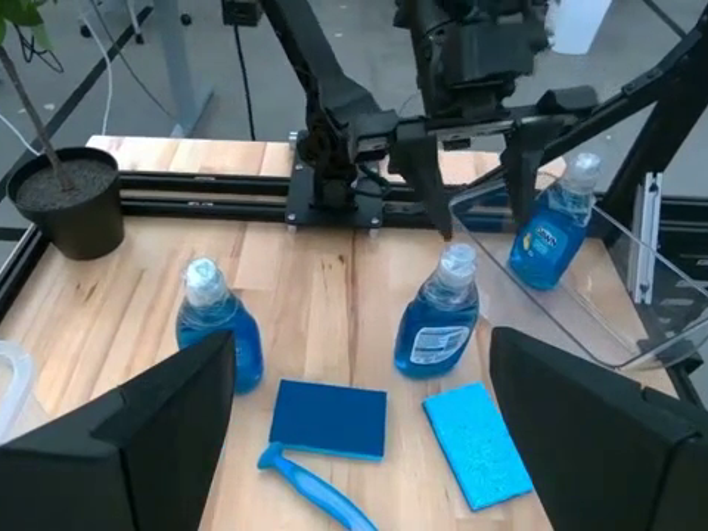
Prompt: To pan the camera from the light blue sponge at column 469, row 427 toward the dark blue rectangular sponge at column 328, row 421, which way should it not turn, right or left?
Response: right

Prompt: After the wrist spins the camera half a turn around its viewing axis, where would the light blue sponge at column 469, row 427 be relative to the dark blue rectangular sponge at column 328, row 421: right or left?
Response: left

